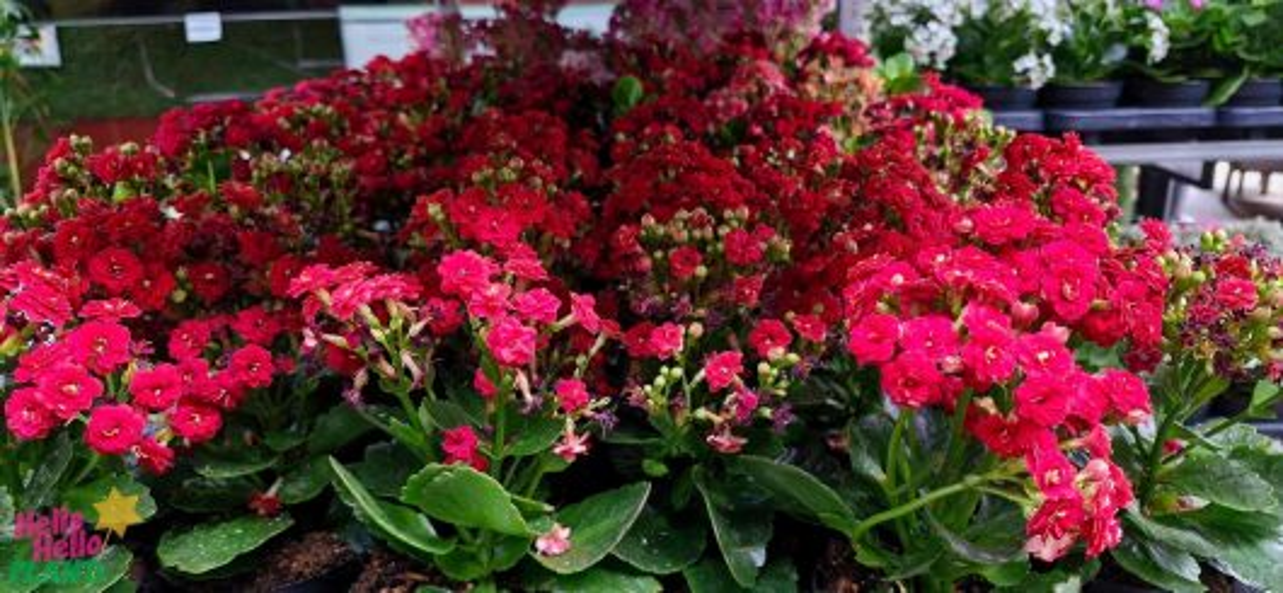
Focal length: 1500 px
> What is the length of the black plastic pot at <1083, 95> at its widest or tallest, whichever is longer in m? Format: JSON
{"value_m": 0.11}
